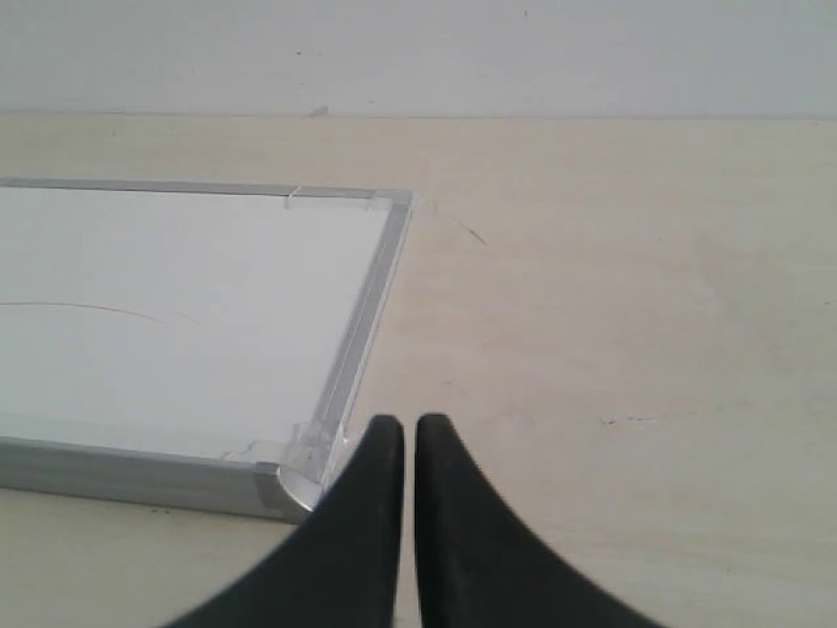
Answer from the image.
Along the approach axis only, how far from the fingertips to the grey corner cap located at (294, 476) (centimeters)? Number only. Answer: 14.7
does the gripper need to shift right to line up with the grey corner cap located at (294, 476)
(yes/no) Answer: No
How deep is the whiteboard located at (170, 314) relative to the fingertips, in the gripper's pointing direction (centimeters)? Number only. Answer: 29.3
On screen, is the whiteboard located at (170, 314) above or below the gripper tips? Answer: Above
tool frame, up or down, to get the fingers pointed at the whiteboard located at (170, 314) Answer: down
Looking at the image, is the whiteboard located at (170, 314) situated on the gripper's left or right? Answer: left
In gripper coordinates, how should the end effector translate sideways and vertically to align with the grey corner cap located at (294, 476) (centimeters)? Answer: left: 5.4 / down: 11.4
